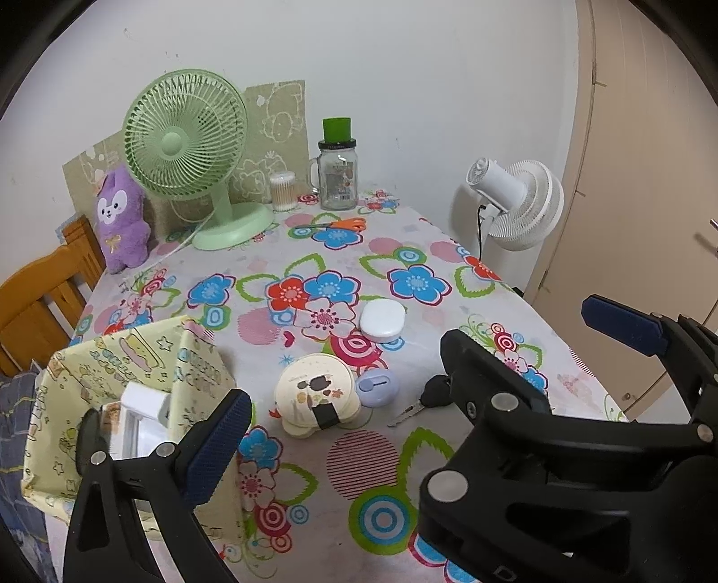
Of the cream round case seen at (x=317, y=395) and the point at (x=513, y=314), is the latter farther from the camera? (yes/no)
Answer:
yes
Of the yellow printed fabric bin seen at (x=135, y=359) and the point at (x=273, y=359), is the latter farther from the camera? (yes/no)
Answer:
yes
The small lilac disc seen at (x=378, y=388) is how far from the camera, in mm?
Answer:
236 mm
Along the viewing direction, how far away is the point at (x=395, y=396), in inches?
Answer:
9.3 in
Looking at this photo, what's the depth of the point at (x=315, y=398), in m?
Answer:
0.226 m
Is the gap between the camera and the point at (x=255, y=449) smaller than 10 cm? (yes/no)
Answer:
no
